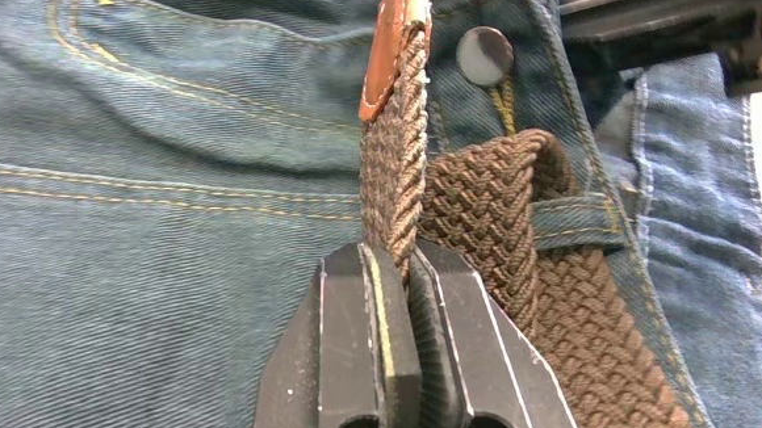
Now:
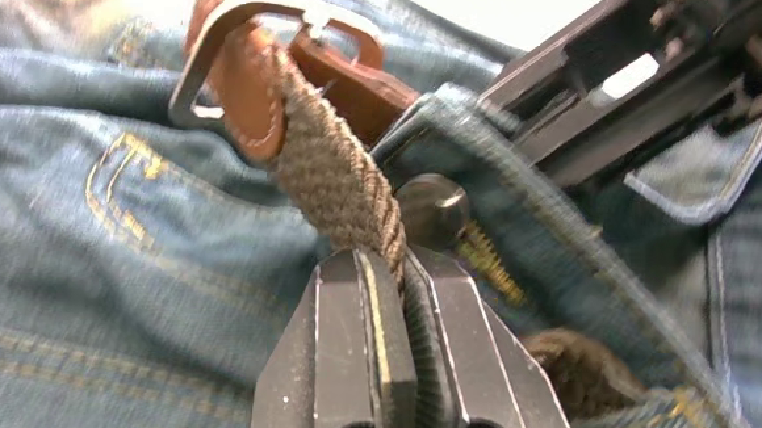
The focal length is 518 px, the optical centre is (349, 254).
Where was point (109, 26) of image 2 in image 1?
out of view
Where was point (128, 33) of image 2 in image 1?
out of view
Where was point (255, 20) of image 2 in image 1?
out of view
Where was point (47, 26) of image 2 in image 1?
out of view
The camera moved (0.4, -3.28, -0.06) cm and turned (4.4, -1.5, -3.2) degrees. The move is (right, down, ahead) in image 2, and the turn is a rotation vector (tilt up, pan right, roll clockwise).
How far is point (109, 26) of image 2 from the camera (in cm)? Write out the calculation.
In image 1: out of view, so can't triangulate
Estimated depth ≈ 22.5 cm
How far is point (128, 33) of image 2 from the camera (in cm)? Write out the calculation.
In image 1: out of view, so can't triangulate
Estimated depth ≈ 22.1 cm
